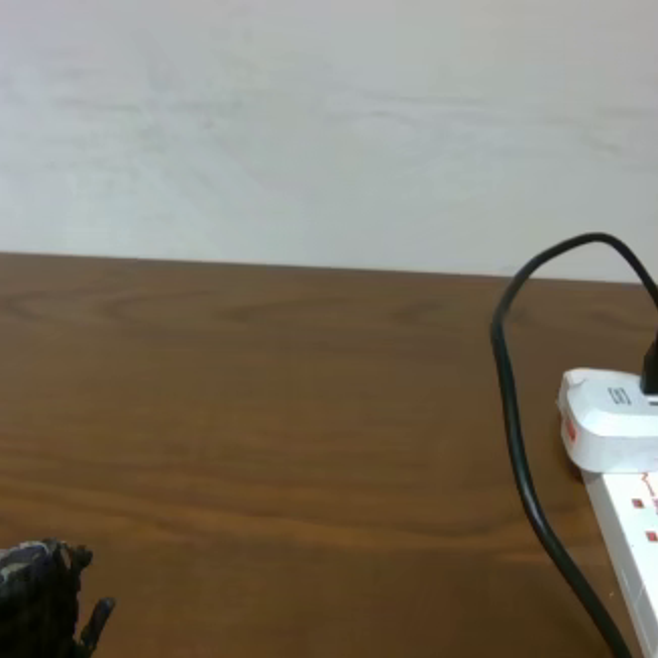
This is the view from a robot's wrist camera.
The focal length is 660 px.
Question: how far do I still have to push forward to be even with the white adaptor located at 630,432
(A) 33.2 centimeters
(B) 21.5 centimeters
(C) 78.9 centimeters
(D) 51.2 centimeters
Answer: (B) 21.5 centimeters

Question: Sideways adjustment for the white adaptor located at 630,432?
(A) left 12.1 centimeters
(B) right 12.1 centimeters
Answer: (B) right 12.1 centimeters

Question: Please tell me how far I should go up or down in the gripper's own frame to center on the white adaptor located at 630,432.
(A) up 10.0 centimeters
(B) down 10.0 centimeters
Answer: (B) down 10.0 centimeters

